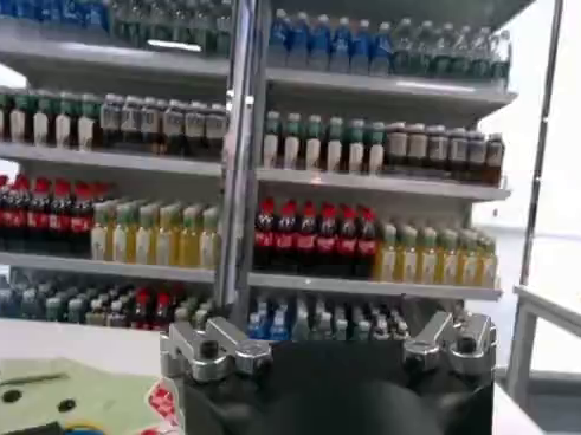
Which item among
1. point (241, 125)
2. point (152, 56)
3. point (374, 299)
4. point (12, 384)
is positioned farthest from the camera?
point (374, 299)

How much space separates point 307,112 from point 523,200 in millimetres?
1196

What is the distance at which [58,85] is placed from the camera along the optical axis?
166.2 cm

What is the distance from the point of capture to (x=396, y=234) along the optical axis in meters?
1.367

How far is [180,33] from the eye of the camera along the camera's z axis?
1.373m

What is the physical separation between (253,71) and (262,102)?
0.103m

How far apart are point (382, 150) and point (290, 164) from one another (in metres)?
0.324

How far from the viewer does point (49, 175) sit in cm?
165.9

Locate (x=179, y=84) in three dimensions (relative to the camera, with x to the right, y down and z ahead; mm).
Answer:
(-430, -517, 1564)

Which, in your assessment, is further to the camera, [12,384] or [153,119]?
[153,119]

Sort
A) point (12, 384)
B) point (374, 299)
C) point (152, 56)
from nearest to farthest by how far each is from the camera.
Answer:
1. point (12, 384)
2. point (152, 56)
3. point (374, 299)

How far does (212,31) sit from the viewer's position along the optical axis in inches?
53.61

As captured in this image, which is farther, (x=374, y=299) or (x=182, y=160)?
(x=374, y=299)

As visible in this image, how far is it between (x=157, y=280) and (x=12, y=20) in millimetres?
1013

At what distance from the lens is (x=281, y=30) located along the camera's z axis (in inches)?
53.44

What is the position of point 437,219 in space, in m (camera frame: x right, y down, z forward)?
(0.635, 0.008, 1.655)

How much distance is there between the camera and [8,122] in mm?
1387

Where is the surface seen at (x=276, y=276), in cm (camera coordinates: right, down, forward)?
(-4.5, 19.6, 131.5)

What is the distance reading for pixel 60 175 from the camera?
1.647 metres

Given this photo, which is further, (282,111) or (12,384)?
(282,111)

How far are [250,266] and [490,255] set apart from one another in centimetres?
83.3

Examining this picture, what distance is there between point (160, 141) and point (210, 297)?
59.6cm

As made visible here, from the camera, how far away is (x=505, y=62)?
1346 millimetres
